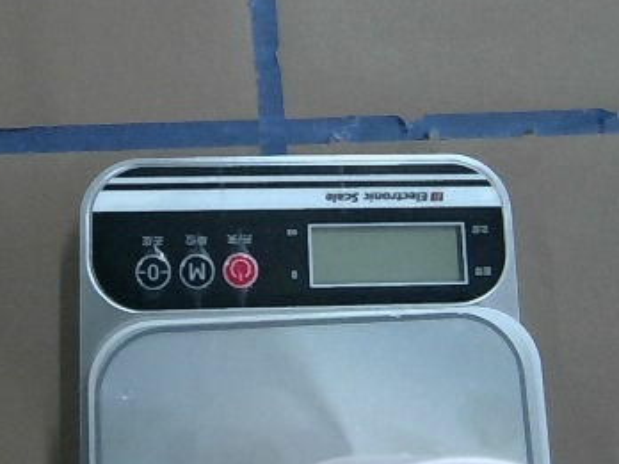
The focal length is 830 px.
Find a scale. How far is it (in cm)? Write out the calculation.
Pixel: (292, 313)
Endpoints: (83, 397), (542, 391)
Size in the image = √((542 − 83)² + (397 − 391)²) = 459 px
Real size ≈ 14.7 cm
Depth = focal length × real size ÷ size in the image = 830 × 14.7 ÷ 459 = 26.6 cm
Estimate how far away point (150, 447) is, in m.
0.26
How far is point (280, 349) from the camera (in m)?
0.26
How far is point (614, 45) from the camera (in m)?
0.32
